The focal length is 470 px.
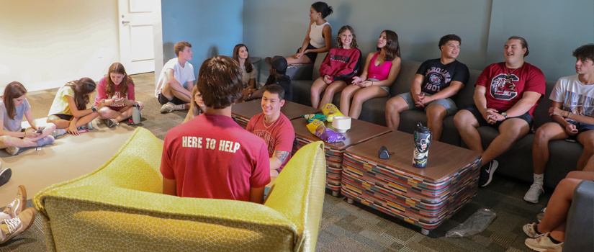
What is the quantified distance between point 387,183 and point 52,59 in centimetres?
500

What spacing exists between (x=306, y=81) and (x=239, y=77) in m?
3.60

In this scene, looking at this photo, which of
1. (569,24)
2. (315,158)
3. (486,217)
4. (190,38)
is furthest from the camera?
(190,38)

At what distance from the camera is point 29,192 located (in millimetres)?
3193

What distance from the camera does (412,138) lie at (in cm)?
336

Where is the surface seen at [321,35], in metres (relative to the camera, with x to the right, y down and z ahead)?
(0.28, -1.03, 5.37)

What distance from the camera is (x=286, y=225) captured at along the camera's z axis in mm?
1082

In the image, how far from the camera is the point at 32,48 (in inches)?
230

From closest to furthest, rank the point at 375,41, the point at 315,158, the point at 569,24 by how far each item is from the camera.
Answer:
1. the point at 315,158
2. the point at 569,24
3. the point at 375,41

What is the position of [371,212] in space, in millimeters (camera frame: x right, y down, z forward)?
(480, 562, 3062)

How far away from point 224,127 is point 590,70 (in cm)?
290

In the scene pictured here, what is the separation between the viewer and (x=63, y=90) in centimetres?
438

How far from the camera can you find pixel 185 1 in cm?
592

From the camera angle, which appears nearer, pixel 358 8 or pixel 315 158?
pixel 315 158

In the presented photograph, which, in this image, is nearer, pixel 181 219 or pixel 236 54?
pixel 181 219

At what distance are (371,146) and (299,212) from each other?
2.01 m

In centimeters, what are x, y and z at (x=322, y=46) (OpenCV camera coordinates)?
(29, -91, 543)

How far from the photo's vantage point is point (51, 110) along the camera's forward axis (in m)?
4.37

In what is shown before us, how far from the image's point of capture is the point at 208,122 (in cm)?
158

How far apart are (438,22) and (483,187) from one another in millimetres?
1830

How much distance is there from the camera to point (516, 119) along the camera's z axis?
3.53 metres

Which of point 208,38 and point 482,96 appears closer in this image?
point 482,96

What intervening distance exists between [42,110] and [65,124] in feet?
3.18
